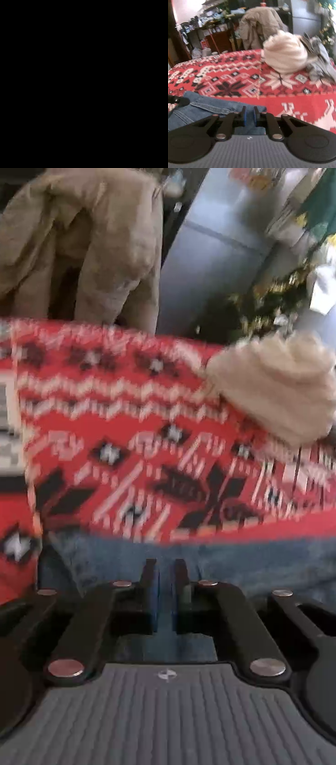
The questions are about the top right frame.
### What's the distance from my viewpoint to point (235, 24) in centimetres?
156.6 cm

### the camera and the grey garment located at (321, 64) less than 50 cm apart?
yes

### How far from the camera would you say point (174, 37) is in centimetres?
168.1 cm

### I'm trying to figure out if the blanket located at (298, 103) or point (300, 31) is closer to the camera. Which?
the blanket located at (298, 103)

